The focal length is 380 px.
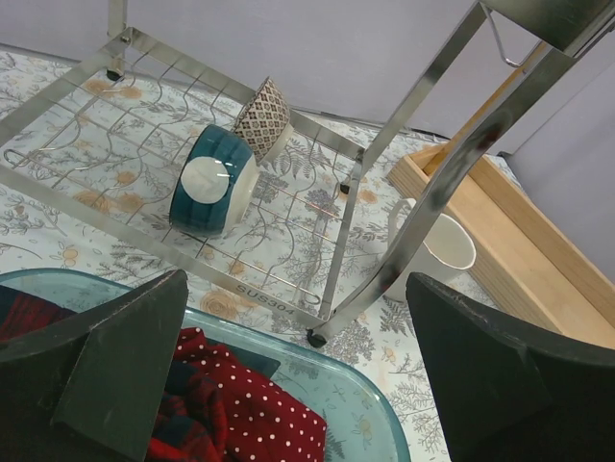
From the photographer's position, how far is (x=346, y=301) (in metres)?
0.36

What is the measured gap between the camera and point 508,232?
2.333 feet

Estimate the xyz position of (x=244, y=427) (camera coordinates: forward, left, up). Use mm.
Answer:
(271, 40, -139)

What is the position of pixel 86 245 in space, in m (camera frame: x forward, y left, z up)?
(0.387, 0.221, -0.012)

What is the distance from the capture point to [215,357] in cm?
29.6

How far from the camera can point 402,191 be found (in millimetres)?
649

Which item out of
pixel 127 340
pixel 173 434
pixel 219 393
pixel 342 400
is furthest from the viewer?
pixel 342 400

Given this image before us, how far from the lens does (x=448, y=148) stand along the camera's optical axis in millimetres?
663

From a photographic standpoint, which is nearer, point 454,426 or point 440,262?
point 454,426

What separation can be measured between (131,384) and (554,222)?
3.169 feet

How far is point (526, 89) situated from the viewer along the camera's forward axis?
240mm

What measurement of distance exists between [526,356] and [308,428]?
0.823 feet

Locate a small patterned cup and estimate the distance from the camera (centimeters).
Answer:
[262, 116], 41.9 centimeters

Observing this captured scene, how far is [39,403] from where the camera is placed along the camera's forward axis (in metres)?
0.07

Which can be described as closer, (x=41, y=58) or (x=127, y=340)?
(x=127, y=340)

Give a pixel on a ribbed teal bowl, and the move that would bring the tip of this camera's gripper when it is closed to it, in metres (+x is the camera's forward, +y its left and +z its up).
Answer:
(212, 180), offset (0.188, 0.076, 0.066)

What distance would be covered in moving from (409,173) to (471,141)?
1.180 feet

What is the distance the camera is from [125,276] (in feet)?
1.26

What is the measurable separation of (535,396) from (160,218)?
1.393 feet
